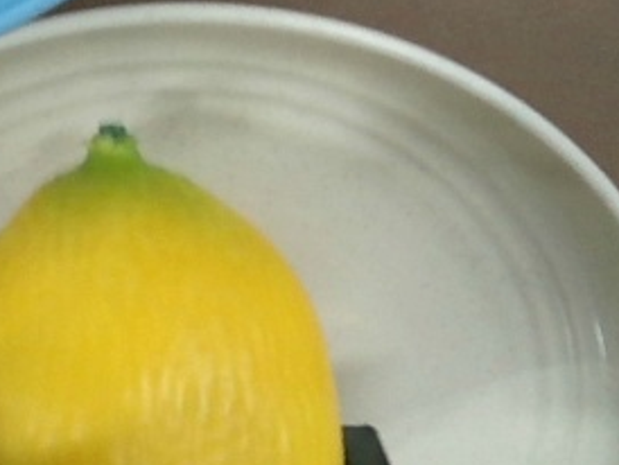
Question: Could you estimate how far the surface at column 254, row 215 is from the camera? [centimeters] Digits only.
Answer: 17.6

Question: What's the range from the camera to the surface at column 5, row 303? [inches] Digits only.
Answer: 4.7

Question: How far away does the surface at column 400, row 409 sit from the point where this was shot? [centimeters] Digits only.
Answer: 20.2

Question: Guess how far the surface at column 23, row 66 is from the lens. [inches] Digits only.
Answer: 6.0

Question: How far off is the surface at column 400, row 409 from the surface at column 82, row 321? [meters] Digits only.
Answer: 0.103

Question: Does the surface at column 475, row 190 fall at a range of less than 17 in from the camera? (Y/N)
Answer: Y.

